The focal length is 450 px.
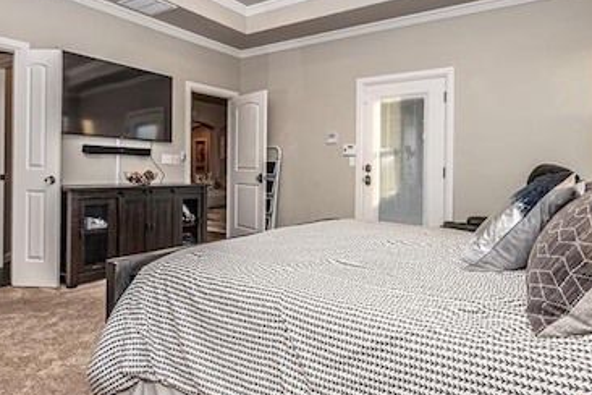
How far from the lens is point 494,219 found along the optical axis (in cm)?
195

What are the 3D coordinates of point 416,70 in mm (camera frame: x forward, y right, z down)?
(4606, 1229, -1321)

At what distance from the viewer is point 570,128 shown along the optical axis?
393 centimetres

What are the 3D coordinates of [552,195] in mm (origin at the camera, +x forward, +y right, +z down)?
(1735, 953, -16)

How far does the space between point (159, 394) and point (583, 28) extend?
167 inches

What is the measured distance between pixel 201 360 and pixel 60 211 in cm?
287

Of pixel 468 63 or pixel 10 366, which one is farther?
pixel 468 63

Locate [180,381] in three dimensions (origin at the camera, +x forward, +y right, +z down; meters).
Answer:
(1.57, -0.40, 0.63)

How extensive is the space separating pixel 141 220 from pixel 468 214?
3.13m

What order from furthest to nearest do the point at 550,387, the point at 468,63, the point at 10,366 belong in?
the point at 468,63 → the point at 10,366 → the point at 550,387

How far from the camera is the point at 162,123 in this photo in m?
4.73

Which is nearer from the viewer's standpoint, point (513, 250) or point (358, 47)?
point (513, 250)

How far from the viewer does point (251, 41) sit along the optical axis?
5360mm

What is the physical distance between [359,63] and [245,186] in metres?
2.01

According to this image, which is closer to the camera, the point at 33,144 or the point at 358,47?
the point at 33,144

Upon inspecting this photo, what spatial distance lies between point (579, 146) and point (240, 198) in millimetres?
3591

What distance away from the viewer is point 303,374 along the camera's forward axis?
1308 mm

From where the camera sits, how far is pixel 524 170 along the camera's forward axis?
13.6 feet

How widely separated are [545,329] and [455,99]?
3.69 m

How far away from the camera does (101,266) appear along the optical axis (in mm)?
3928

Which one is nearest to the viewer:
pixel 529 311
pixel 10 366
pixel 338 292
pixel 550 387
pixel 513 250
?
pixel 550 387

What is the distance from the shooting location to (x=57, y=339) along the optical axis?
260 cm

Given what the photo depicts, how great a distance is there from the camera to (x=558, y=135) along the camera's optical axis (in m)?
3.98
